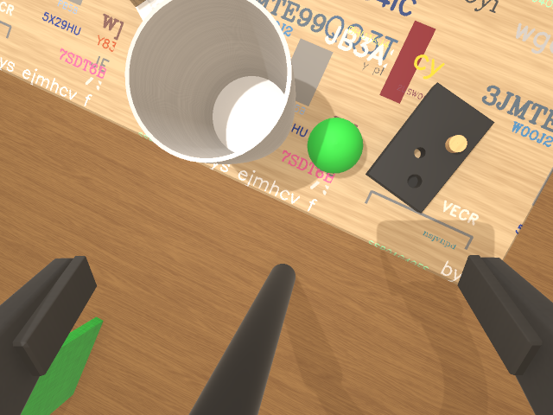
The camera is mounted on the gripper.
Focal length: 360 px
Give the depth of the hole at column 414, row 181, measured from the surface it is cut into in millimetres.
12
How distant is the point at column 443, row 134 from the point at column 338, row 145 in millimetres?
80
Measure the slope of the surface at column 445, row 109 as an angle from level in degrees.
0
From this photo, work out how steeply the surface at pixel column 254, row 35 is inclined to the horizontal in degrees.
87
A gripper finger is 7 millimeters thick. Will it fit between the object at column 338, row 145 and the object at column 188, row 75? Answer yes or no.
Yes
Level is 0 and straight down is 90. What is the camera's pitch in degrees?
82
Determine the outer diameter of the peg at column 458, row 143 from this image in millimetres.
12
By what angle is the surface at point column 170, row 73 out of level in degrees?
87
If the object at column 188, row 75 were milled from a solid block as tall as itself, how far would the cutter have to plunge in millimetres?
109
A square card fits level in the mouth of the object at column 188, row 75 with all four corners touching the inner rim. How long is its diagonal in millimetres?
79
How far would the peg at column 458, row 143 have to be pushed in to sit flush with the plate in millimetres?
8
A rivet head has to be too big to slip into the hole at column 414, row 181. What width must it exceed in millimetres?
10
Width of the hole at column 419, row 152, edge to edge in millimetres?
8
